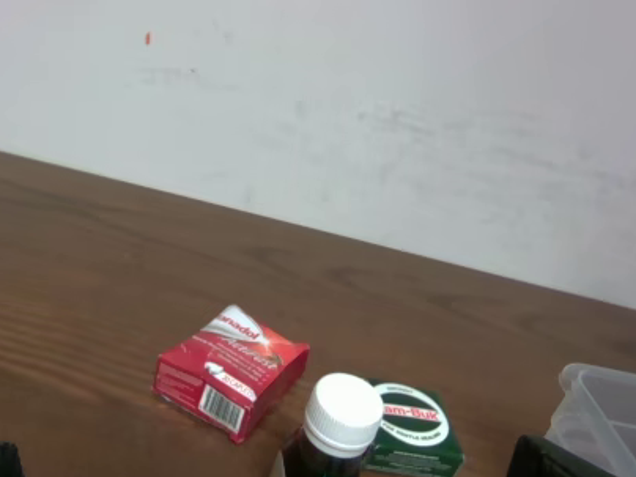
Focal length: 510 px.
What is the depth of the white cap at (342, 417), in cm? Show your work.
Real size: about 3.4 cm
Edge pixels: (327, 452), (359, 378)
Size in pixels = sqrt((359 - 327)^2 + (452 - 378)^2) = 81 px
Distance = focal length * real size / size in pixels = 510 * 3.4 / 81 = 21.4 cm
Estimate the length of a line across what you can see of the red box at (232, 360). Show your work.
Real size: about 7.6 cm
Edge pixels: (198, 415), (257, 323)
Size in pixels = sqrt((257 - 198)^2 + (415 - 323)^2) = 109 px
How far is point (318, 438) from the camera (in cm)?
20.4
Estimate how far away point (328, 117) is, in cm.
55.5
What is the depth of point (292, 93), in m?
0.549
